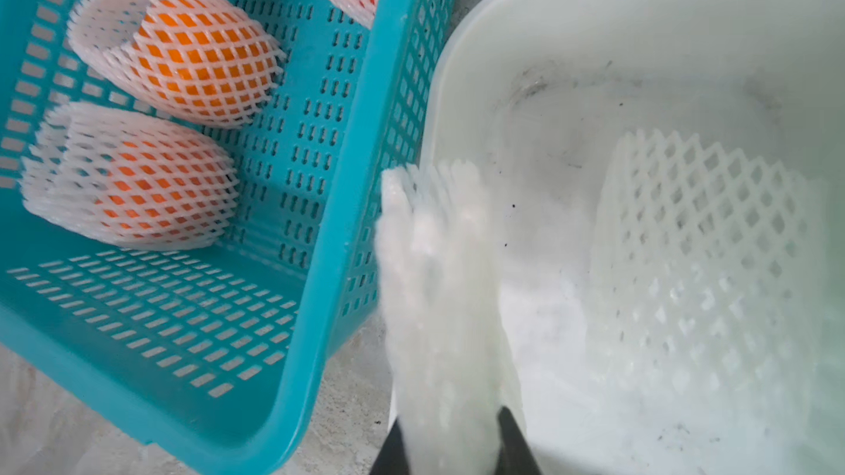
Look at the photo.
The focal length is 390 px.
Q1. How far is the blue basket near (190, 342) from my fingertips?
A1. roughly 14.9 centimeters

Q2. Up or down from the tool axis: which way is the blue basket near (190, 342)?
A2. down

